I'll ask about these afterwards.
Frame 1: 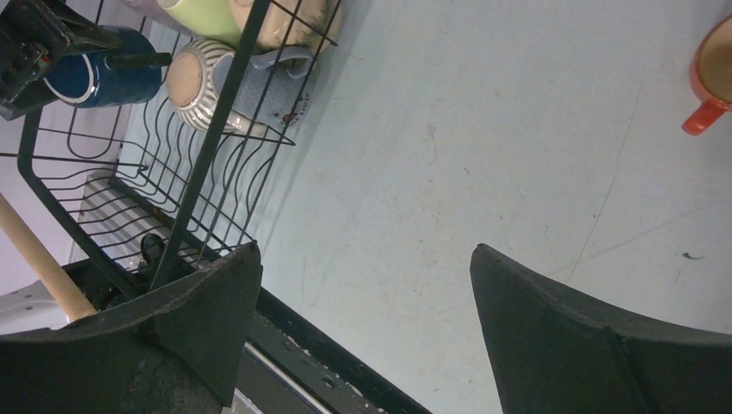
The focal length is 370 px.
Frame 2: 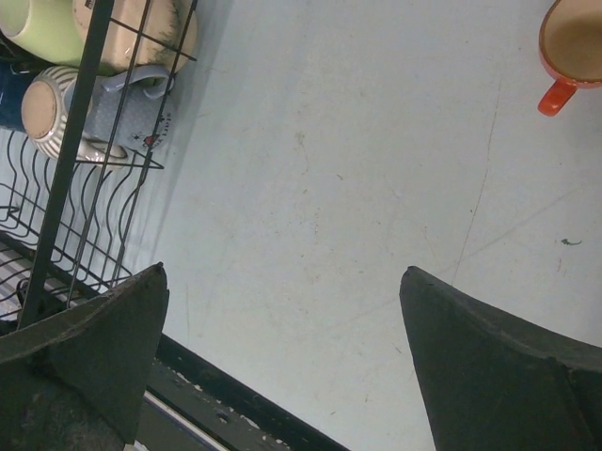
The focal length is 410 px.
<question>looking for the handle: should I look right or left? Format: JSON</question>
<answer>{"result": "right"}</answer>
